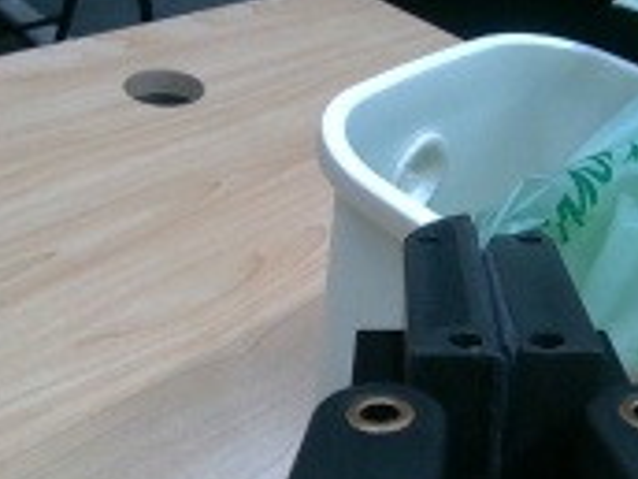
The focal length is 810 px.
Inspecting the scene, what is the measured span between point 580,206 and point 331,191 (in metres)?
0.307

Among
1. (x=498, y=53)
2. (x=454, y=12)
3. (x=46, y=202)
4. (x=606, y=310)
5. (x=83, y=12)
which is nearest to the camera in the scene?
(x=606, y=310)

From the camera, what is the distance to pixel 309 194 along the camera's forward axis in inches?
17.70

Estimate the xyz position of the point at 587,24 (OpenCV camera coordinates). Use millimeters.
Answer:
(427, -341, 1246)

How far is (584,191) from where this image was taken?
151mm

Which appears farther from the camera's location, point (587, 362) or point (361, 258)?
point (361, 258)

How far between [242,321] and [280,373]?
0.034 metres

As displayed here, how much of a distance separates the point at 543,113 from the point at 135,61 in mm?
356

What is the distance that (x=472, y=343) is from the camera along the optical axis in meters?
0.080

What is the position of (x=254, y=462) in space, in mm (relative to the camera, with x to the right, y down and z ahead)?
(-24, 84, 305)

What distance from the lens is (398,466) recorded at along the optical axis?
0.064 metres

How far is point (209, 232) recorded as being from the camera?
1.356 feet

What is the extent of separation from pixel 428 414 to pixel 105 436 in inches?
10.24

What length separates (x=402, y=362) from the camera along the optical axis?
9.0 cm

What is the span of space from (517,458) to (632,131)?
0.102 meters

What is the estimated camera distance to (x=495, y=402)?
0.251ft

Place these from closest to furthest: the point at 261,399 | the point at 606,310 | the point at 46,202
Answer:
the point at 606,310 < the point at 261,399 < the point at 46,202

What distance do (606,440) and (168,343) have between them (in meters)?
0.296

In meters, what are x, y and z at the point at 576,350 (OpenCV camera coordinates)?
(0.025, 0.011, 0.075)

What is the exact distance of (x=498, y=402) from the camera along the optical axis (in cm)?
7.7

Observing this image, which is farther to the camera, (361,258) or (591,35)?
(591,35)

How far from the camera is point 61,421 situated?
312mm

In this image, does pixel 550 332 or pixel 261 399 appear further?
pixel 261 399
